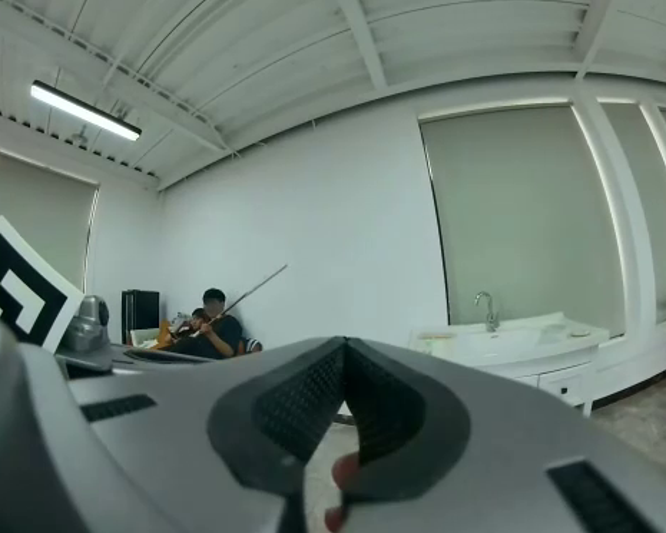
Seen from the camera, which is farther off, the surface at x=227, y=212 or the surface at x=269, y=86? The surface at x=227, y=212, I'd say.
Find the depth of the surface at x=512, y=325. That's 3.5 ft.
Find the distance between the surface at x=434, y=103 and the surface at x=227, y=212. My estimate is 7.7 ft.
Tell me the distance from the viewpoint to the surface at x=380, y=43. Somewhere near 3.5 ft.
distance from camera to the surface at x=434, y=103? I'd estimate 4.4 ft.
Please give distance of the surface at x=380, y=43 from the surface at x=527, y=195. About 5.3 ft apart.
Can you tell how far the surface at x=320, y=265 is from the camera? I'd say 5.7 ft.
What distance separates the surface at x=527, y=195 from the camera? 3.9 ft.
